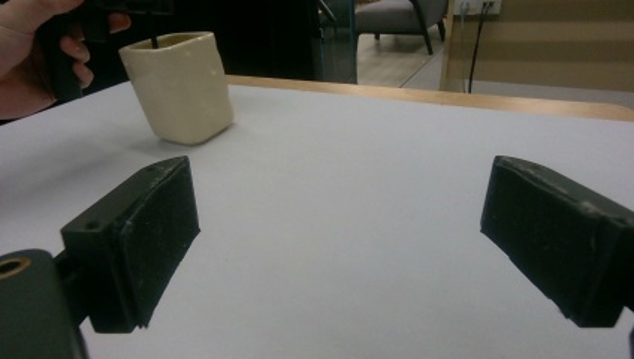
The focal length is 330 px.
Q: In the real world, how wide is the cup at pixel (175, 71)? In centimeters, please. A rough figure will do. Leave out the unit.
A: 10
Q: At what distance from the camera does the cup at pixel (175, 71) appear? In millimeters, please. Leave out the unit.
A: 324
